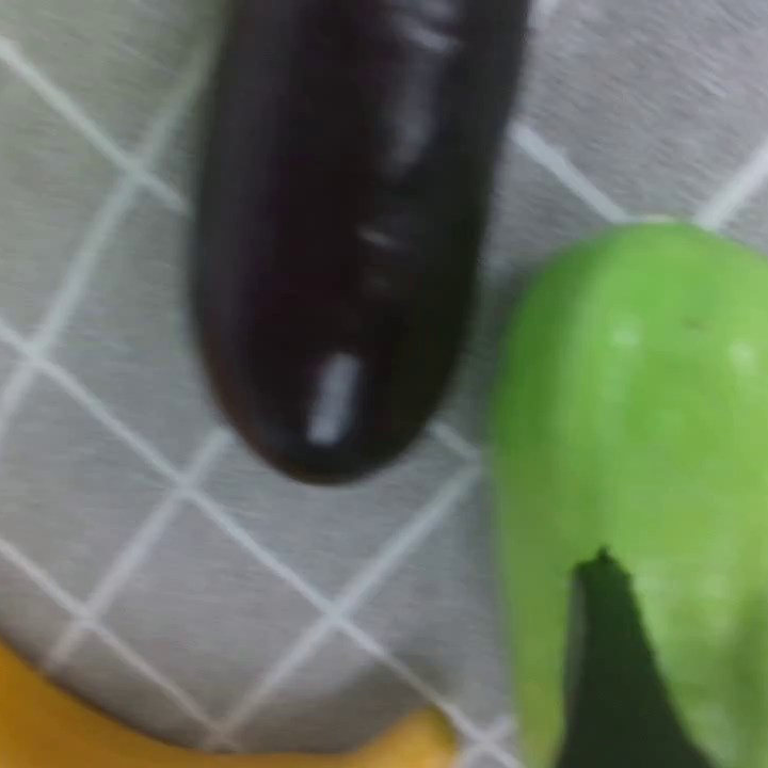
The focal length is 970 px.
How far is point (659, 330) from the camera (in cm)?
12.4
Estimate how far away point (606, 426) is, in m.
0.127
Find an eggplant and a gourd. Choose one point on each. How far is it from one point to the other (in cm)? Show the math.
Eggplant: at (348, 234), depth ≈ 12.6 cm
Gourd: at (666, 373), depth ≈ 12.4 cm
Offset across the image ≈ 4.5 cm
Depth offset = 12.6 - 12.4 = 0.2 cm
Total distance = sqrt(offset across the image^2 + depth offset^2) = sqrt(4.5^2 + 0.2^2) = 4.5 cm
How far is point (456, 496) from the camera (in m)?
0.178
